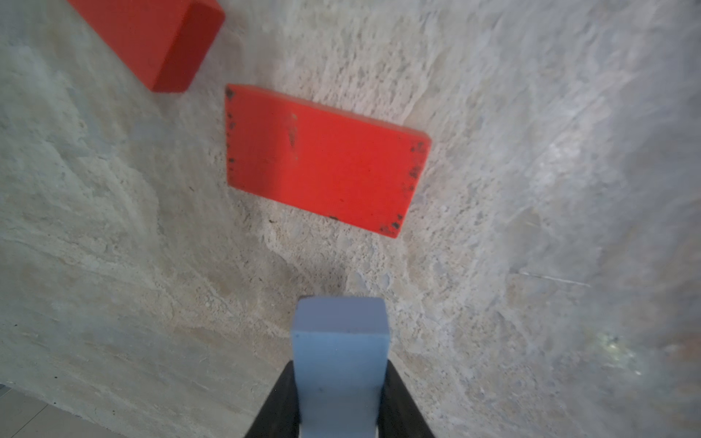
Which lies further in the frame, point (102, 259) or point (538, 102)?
point (102, 259)

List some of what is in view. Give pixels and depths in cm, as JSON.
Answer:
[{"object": "red block", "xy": [152, 37], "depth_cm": 6.7}, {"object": "blue block", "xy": [340, 353], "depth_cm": 6.9}]

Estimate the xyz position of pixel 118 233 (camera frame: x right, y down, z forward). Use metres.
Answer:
(-0.110, 0.002, 0.121)

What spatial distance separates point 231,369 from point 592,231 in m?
0.190

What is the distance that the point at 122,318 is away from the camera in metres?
0.156

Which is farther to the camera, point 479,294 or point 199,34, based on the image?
point 479,294

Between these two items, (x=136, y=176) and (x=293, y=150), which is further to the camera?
(x=136, y=176)

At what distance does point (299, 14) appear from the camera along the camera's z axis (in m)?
0.068

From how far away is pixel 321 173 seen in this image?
0.074 meters

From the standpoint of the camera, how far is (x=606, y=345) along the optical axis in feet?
0.311

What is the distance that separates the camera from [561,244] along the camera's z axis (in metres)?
0.082

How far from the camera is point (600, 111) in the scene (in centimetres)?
6.5

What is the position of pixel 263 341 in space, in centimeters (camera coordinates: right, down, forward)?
(-4.3, 5.9, 13.8)

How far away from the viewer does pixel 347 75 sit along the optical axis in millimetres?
73

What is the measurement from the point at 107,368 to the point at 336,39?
270 mm

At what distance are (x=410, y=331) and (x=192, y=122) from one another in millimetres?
120

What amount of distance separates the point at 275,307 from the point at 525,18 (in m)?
0.132

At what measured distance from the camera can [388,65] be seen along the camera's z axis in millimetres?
69
